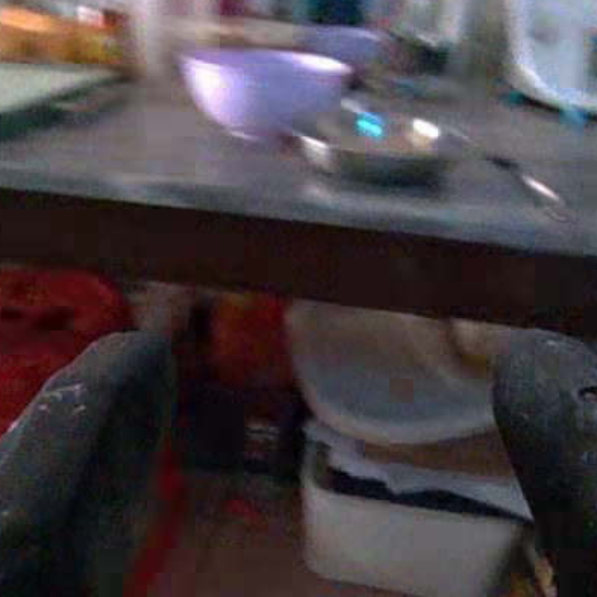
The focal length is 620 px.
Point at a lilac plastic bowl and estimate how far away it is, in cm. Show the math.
Location: (259, 94)
Edges: (191, 93), (341, 93)
Apparent size = 341 - 191 = 150 px
Actual size ~ 12.3 cm
Distance = focal length * actual size / apparent size = 620 * 12.3 / 150 = 50.8 cm
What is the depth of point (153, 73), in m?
0.661
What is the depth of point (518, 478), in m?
0.092
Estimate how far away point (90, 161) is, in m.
0.450
